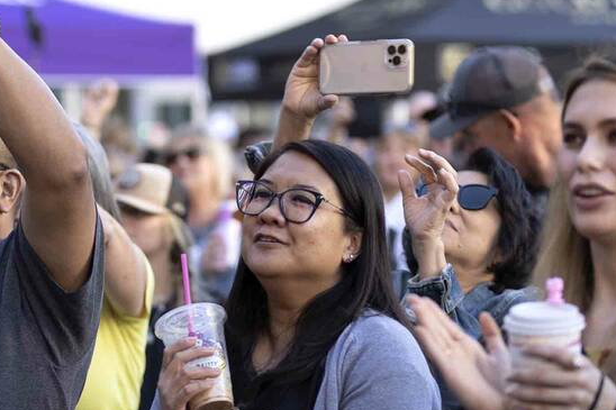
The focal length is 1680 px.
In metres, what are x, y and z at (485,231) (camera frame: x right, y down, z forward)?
(0.48, 0.07, 4.53)

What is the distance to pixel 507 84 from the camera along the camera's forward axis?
209 inches

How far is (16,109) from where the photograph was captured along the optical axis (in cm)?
328

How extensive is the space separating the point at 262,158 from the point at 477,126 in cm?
167

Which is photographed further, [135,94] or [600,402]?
[135,94]

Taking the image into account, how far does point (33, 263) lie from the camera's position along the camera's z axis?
3.55m

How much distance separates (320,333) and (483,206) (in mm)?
1092

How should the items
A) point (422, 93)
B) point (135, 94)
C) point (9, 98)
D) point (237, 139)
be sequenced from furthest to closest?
point (135, 94)
point (237, 139)
point (422, 93)
point (9, 98)

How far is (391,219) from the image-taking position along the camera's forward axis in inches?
331

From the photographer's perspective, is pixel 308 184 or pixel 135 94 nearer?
pixel 308 184

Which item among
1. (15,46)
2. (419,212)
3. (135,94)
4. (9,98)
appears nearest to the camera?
(9,98)

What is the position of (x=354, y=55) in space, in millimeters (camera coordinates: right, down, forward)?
(113, -360, 4047)

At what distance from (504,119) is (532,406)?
2.83m

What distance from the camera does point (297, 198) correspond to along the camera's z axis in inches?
141

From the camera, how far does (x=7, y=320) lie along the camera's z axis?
355 cm

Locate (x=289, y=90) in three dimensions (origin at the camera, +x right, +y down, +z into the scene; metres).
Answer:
(-0.05, -0.29, 4.23)

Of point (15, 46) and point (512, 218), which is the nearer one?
point (512, 218)

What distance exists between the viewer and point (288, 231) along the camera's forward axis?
3.56 meters

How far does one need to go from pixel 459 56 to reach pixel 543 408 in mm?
7334

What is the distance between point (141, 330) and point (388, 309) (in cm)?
128

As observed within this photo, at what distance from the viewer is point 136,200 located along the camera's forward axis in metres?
5.78

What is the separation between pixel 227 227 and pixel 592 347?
5332mm

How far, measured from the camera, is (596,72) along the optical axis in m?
2.98
